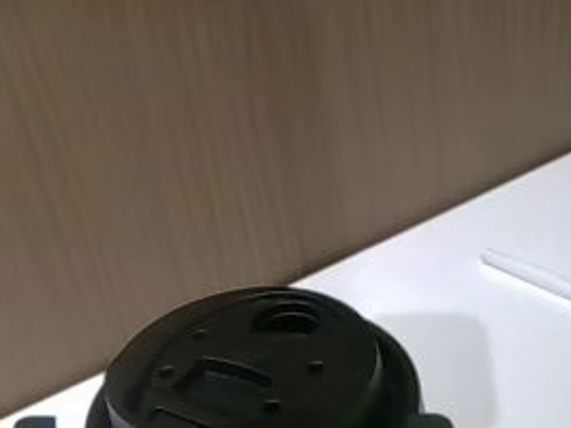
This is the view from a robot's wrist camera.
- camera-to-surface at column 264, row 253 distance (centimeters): 43.9
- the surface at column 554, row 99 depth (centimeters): 51.3
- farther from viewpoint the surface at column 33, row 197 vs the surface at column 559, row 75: surface at column 559, row 75
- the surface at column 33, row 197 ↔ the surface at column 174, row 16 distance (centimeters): 10.1
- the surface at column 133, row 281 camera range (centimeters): 40.3
